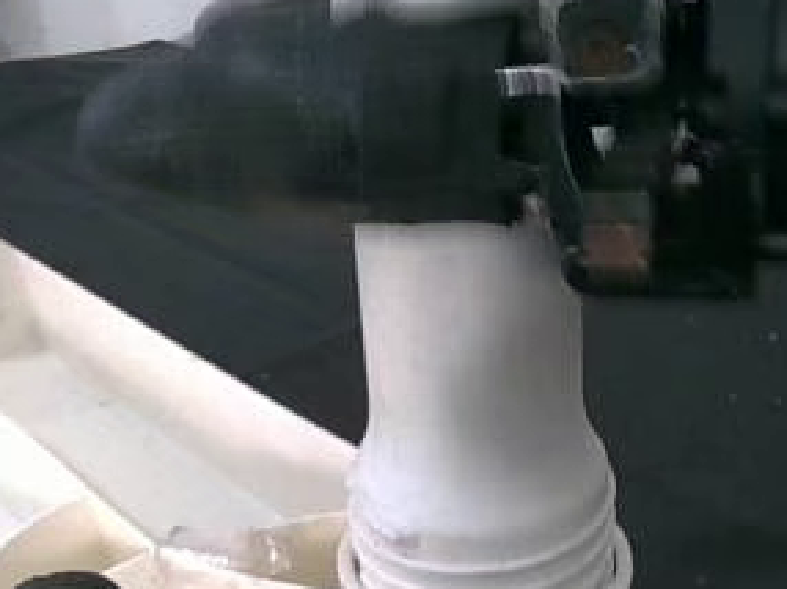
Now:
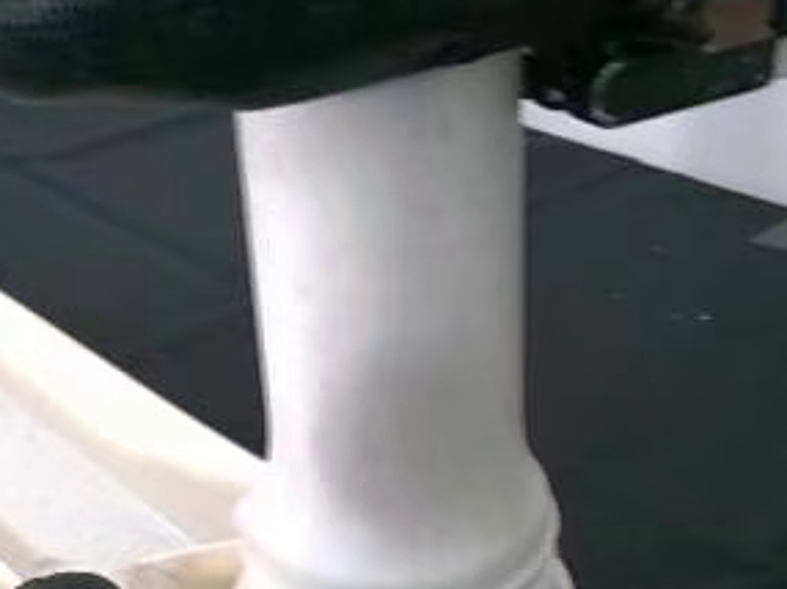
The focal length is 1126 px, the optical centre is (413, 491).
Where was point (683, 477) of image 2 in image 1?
[749, 478]
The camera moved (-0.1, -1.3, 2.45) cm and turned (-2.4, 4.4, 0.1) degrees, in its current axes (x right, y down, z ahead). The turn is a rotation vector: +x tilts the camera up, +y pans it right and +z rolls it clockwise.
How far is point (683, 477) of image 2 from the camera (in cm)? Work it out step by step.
Same point in image 1: (749, 478)
Lens distortion: small
Without the rotation = (749, 478) rotated by (2.4, -4.4, -0.1) degrees = (657, 431)
Parallax in y = 431 - 477 = -46 px
Pixels from centre = 431 - 491 = -60 px
Depth = (focal length * move down - pixels from centre * move ahead) / parallax = (1126 * (-1.3) - (-60) * 2.45) / (-46) = (-1463.8 - (-147)) / (-46) = -1316.8 / (-46) = 28.6 cm
